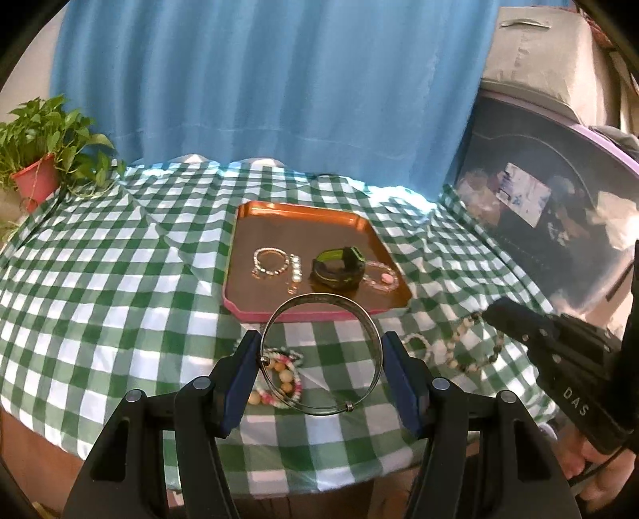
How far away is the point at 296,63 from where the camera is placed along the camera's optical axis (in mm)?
430

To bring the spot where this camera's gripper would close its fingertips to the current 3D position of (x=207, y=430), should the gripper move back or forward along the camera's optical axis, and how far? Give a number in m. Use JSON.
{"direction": "back", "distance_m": 0.076}

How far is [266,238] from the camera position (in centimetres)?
38.9

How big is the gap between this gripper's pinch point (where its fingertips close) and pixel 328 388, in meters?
0.12

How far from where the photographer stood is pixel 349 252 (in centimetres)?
34.5

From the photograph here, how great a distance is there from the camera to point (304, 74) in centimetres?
43.3

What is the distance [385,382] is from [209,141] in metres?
0.64

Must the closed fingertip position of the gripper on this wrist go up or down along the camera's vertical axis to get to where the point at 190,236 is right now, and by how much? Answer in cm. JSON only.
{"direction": "up", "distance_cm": 8.7}

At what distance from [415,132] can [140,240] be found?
658mm

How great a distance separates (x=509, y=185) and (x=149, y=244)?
2.599 feet

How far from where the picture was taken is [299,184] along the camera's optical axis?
22.53 inches

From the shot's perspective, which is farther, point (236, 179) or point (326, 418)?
point (236, 179)

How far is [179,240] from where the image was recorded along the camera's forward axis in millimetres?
330

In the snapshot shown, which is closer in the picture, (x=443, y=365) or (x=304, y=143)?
(x=443, y=365)

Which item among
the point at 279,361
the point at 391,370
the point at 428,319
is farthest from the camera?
the point at 428,319

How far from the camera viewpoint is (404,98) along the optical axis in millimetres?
467

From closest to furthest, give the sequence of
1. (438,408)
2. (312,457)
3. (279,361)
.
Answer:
(438,408)
(312,457)
(279,361)

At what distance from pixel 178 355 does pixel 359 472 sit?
205mm

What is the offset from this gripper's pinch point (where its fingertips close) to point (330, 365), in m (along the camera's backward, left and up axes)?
(-0.114, -0.011, -0.065)

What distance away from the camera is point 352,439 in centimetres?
18.6

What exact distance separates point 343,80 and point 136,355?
625 millimetres

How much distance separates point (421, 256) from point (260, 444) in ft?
1.29

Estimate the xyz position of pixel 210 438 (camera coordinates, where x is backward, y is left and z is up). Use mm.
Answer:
(-53, 31, -48)

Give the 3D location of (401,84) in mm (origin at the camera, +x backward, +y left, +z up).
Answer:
(-441, -194, 444)

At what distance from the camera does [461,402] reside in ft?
0.20

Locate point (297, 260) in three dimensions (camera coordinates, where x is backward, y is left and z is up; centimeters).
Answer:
(-35.0, 3.2, 1.3)

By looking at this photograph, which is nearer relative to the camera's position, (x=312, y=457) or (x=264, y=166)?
(x=312, y=457)
